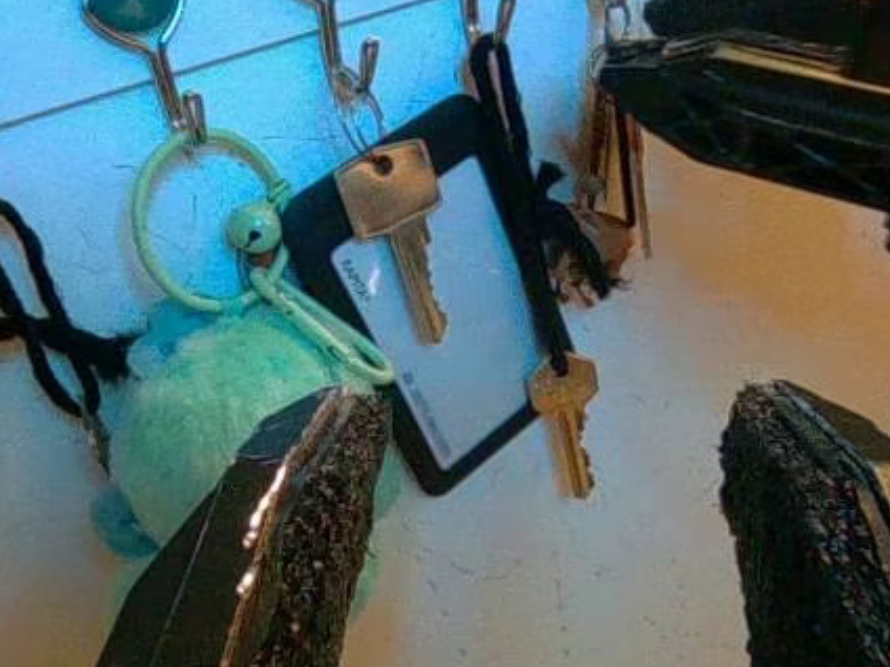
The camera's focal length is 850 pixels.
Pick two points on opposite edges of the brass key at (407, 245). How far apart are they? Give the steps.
Real size ~ 5.8 cm
Endpoints: (375, 148), (440, 341)
Apparent size = sqrt((440 - 375)**2 + (341 - 148)**2) = 204 px
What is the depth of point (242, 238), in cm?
20.6
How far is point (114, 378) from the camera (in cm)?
19.7
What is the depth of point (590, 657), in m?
0.317
